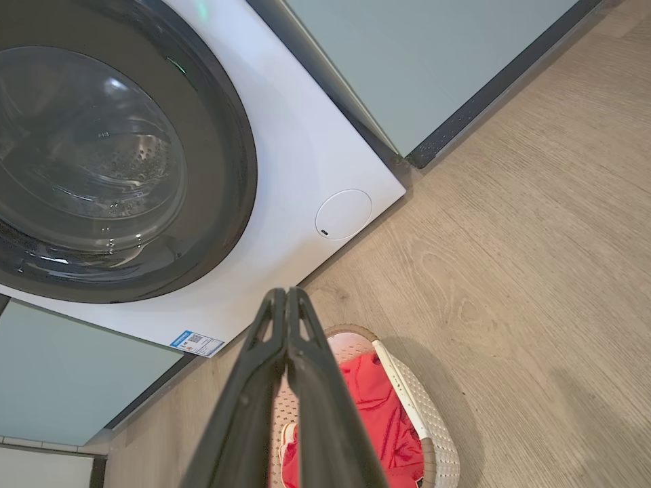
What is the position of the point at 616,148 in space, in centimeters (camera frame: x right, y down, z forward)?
(40.4, -13.3, 49.9)

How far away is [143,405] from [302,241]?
78.8cm

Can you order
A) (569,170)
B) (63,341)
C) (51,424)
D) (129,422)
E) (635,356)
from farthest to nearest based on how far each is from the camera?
(129,422)
(51,424)
(63,341)
(569,170)
(635,356)

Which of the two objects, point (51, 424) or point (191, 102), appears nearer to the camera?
point (191, 102)

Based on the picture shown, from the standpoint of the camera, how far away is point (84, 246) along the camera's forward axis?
503 mm

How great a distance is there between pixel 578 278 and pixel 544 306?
53 mm

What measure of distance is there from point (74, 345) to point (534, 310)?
0.832 m

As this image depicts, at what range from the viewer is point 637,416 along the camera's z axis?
356 millimetres

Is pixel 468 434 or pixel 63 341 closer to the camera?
pixel 468 434

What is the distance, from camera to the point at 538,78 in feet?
2.097

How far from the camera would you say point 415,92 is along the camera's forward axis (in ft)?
1.791

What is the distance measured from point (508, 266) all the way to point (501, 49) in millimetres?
346

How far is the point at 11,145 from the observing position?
0.387 metres

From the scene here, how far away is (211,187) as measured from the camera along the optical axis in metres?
0.483

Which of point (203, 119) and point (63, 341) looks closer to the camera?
point (203, 119)

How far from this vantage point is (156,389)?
91.9 cm

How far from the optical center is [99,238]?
51.0 centimetres

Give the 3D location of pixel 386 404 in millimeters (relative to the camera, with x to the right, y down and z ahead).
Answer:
(78, 210, 447)

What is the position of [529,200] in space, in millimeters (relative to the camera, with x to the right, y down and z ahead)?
(307, -67, 540)

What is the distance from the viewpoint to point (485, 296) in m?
0.508

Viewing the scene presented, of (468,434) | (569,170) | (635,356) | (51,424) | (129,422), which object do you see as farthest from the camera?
(129,422)

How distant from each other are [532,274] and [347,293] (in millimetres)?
305

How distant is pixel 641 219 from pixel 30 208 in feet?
2.719
